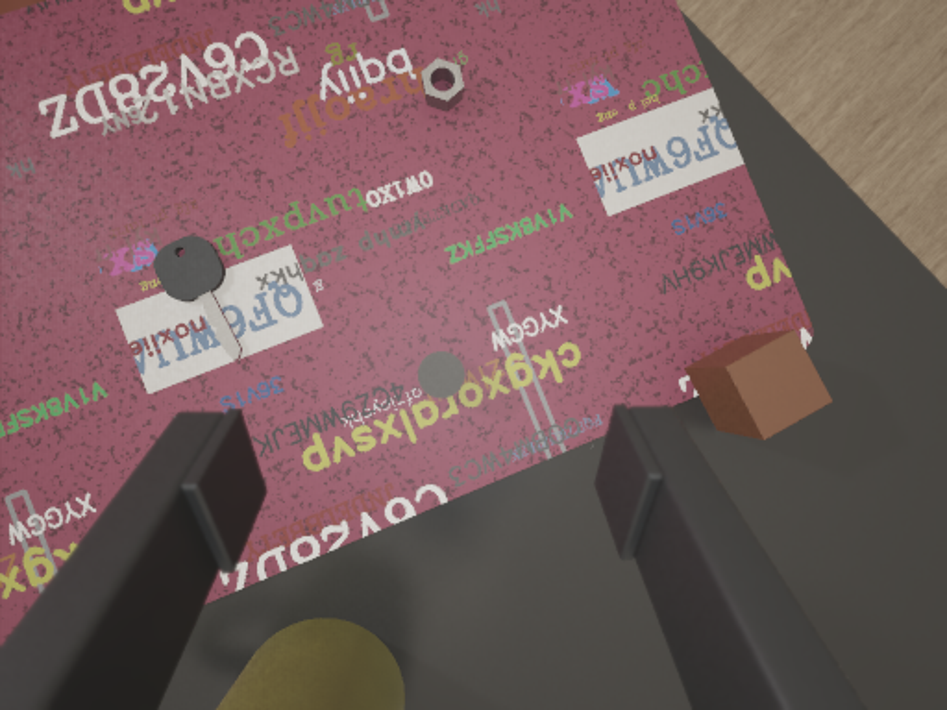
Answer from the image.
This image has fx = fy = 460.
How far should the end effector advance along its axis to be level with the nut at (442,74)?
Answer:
Approximately 15.9 cm.
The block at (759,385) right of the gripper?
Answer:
Yes.
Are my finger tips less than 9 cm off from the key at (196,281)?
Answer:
No.
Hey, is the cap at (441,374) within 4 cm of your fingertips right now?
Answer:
No.
